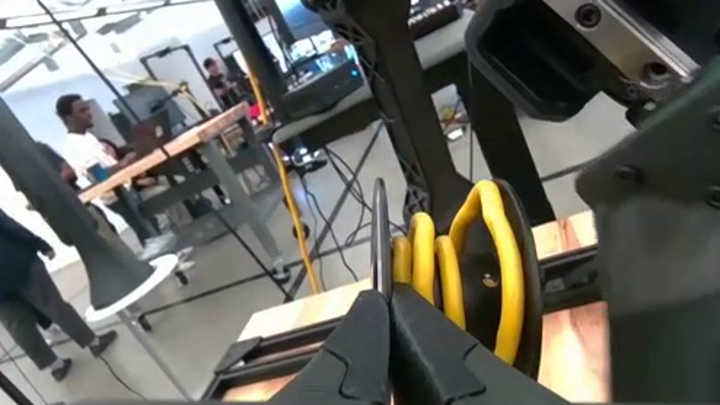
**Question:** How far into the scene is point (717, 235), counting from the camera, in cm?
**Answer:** about 9.5 centimetres

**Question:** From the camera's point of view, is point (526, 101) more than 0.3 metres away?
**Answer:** no

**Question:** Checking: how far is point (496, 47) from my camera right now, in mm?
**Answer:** about 142 millimetres

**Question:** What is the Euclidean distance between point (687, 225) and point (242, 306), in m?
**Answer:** about 2.680 metres

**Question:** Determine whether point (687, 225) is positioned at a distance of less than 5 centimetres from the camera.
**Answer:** no

